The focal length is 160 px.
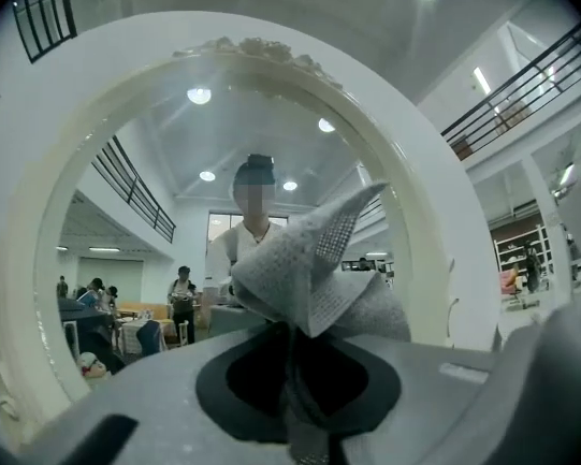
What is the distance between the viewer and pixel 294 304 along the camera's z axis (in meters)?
0.092

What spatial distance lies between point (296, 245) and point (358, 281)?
0.048 metres

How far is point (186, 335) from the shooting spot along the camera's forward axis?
2.084 metres

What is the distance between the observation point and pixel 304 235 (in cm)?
9.4

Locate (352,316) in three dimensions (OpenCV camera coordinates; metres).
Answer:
(0.039, 0.051, 0.089)

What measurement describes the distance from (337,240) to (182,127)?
5169 mm

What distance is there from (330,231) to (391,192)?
210mm

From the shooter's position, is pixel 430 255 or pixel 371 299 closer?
pixel 371 299

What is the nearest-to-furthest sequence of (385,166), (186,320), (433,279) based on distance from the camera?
1. (433,279)
2. (385,166)
3. (186,320)

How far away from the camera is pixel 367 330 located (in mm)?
86

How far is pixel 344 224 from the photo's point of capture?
0.330ft

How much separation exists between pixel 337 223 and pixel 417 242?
0.179 metres

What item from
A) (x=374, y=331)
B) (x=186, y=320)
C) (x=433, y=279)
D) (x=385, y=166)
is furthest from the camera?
(x=186, y=320)

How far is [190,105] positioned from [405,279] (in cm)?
491.9

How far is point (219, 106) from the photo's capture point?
10.538 feet

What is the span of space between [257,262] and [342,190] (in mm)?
6053

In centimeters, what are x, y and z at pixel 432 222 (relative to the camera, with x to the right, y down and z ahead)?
(21.0, -1.8, 19.8)

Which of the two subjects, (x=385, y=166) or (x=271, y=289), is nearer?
(x=271, y=289)

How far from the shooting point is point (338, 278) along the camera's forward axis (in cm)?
10.1

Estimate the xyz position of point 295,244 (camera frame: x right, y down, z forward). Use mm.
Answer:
(3, 7, 93)

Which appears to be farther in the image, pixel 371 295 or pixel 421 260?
pixel 421 260

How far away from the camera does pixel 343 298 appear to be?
0.304 feet

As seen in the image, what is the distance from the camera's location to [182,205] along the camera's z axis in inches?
226.48
